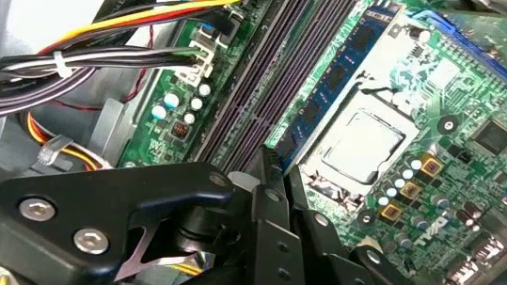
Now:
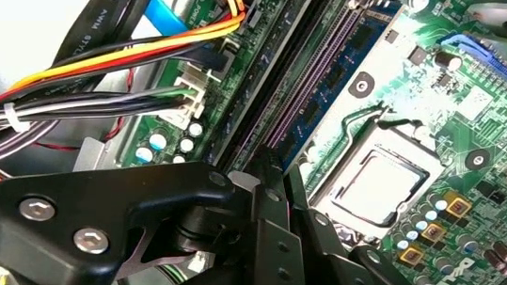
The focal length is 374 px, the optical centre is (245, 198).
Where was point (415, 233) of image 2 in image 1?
[394, 190]
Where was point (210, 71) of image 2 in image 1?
[218, 37]
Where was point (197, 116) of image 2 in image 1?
[206, 75]
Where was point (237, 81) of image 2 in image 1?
[241, 49]
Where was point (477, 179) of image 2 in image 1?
[448, 142]
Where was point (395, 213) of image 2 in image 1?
[376, 172]
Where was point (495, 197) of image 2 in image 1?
[462, 157]
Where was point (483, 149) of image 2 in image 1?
[452, 115]
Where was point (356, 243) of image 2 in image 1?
[343, 199]
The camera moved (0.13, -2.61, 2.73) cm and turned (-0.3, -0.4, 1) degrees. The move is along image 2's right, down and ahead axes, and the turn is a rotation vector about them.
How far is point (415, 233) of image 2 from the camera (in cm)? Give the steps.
Match in image 1: (394, 190)
Lens distortion: small
Corrected for the turn = (394, 190) rotated by (0.3, 0.4, -1) degrees = (397, 185)
Shift in y = 185 − 233 = -48 px
Pixels from centre = 185 − 198 = -13 px
Depth = (focal length × move down − pixels from centre × move ahead) ÷ shift = (374 × (-2.61) − (-13) × 2.73) ÷ (-48) = (-976.14 − (-35.49)) ÷ (-48) = -940.65 ÷ (-48) = 19.6 cm
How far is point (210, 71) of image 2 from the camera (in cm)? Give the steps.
Match in image 1: (218, 37)
Lens distortion: small
Corrected for the turn = (218, 37) rotated by (0.3, 0.4, -1) degrees = (218, 35)
Shift in y = 35 − 71 = -36 px
Pixels from centre = 35 − 198 = -163 px
Depth = (focal length × move down − pixels from centre × move ahead) ÷ shift = (374 × (-2.61) − (-163) × 2.73) ÷ (-36) = (-976.14 − (-444.99)) ÷ (-36) = -531.15 ÷ (-36) = 14.8 cm
